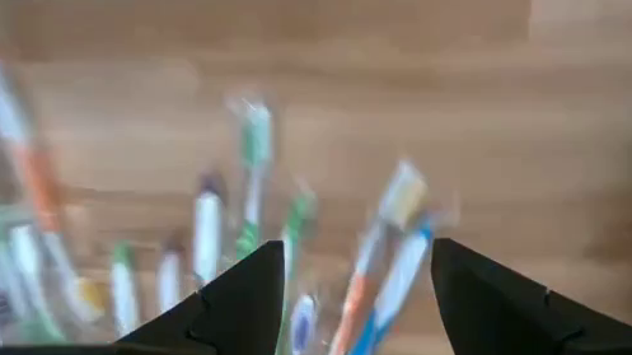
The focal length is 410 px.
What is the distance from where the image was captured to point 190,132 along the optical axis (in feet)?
0.774

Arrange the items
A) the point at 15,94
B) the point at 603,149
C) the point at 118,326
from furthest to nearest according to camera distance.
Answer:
the point at 118,326, the point at 15,94, the point at 603,149

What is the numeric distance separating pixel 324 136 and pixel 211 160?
0.223 feet

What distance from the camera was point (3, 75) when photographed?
25.3cm

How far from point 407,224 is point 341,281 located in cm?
5.2

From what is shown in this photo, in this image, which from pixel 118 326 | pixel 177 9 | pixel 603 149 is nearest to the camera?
pixel 603 149

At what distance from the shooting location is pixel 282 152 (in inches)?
8.88

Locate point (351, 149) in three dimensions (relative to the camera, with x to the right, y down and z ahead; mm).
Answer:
(19, -15, 218)

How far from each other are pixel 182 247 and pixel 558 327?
22.9 centimetres

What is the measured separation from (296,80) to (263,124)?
0.097 ft

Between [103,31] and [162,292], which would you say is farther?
[162,292]

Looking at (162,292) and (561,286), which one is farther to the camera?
(162,292)

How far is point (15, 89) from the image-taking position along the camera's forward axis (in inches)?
9.97

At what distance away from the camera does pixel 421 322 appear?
0.757 ft

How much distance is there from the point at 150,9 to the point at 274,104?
0.085 m

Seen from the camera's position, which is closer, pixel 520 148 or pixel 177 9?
pixel 520 148

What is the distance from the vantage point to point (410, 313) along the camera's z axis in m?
0.231

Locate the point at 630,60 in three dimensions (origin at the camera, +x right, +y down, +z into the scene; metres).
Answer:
(0.140, -0.052, 0.180)

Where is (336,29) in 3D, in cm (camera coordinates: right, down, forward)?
(1.0, -7.3, 20.6)

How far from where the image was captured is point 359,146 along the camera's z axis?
217 mm

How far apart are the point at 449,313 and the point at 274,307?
0.040 m

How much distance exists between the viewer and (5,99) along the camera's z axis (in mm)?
256

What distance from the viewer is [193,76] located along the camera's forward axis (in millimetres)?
228
